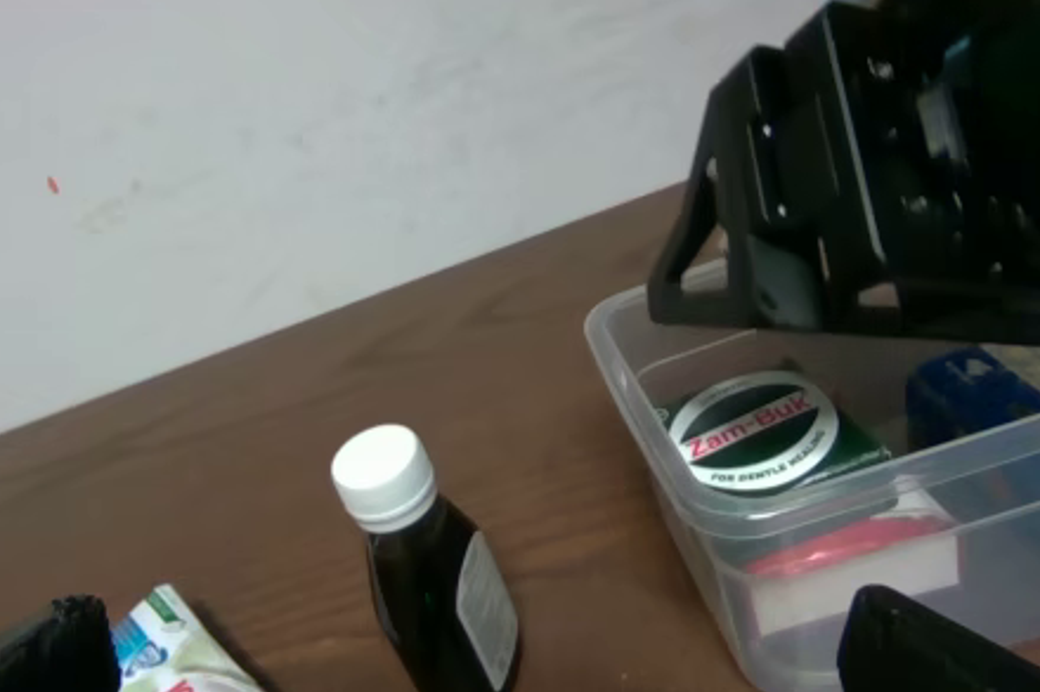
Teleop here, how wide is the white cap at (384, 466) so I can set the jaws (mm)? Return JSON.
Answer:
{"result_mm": 29}
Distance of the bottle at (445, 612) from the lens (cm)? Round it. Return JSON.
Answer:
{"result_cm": 25}
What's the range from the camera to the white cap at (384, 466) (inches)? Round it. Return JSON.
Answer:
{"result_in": 9}
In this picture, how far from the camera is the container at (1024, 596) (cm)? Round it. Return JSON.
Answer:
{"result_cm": 23}
